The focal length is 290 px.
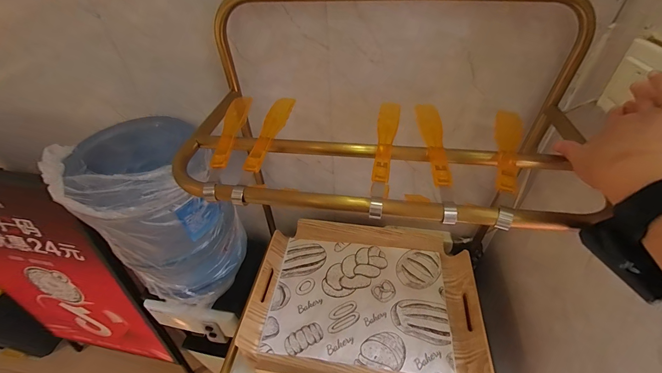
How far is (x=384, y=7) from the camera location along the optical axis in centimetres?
42.0

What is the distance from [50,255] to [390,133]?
3.257 ft

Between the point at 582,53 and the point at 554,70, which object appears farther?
the point at 554,70

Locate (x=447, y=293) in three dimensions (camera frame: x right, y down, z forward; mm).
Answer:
(243, 222, 605)

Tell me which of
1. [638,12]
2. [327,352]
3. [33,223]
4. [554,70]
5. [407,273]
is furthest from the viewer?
[33,223]

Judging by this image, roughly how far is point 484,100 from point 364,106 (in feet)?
0.675

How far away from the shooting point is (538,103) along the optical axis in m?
0.474

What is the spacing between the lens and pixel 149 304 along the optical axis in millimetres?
742

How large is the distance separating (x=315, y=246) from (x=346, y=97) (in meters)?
0.355

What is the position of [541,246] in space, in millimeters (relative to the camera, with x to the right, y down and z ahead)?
(383, 110, 529)

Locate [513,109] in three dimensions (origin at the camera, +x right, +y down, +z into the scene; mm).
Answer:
(309, -131, 492)

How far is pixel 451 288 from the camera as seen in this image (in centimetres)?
60.9

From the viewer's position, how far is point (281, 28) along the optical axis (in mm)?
471

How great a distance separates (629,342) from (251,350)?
1.747 ft

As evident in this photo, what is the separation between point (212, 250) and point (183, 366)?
95.0cm

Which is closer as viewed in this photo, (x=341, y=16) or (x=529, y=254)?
(x=341, y=16)

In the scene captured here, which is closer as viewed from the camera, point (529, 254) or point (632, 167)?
point (632, 167)

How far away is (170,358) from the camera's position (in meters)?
1.149

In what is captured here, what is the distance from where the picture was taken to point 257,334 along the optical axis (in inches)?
21.32

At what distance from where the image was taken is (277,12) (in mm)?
452

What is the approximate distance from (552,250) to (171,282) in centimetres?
72.8

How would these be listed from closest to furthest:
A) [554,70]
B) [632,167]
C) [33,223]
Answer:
[632,167]
[554,70]
[33,223]

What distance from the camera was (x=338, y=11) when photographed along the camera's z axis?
434mm
